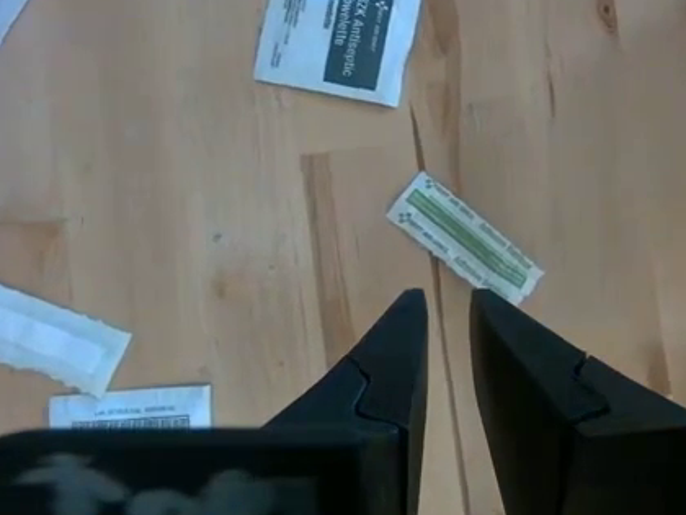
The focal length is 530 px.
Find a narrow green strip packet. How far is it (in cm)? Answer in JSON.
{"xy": [464, 237], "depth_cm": 20.2}
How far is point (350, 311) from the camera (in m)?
0.198
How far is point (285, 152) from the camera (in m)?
0.199
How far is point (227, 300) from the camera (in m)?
0.195
